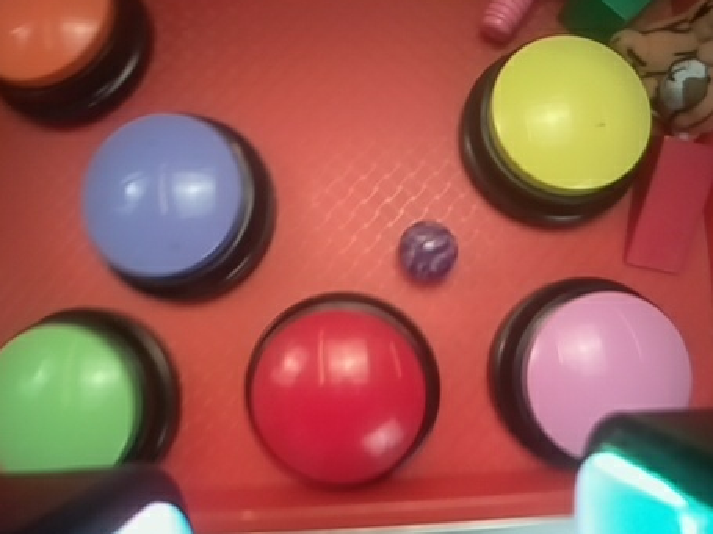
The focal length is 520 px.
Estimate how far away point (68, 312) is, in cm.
23.3
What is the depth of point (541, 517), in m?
0.229
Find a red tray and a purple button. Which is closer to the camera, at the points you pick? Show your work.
Red tray: at (296, 38), depth: about 25.2 cm
Purple button: at (168, 193), depth: about 21.0 cm
Depths: 21.0 < 25.2
Answer: purple button
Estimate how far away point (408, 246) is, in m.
0.222
